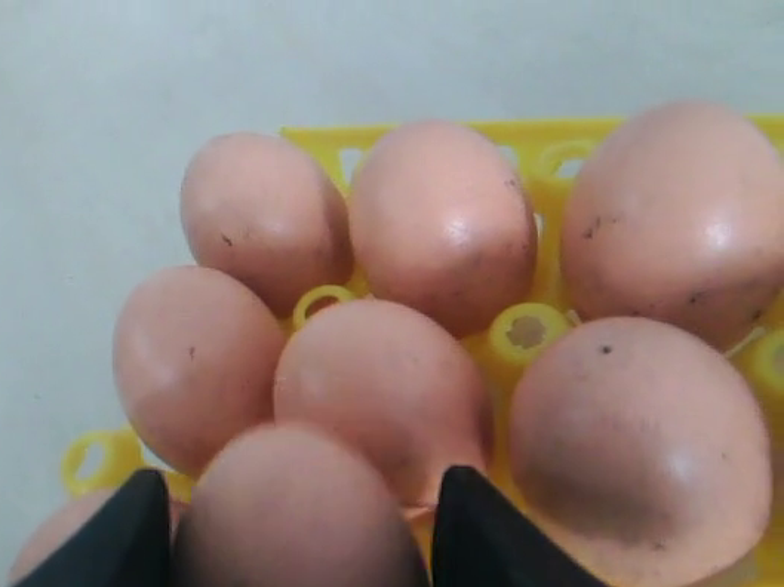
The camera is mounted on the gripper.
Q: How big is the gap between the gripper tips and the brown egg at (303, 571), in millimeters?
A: Approximately 20 mm.
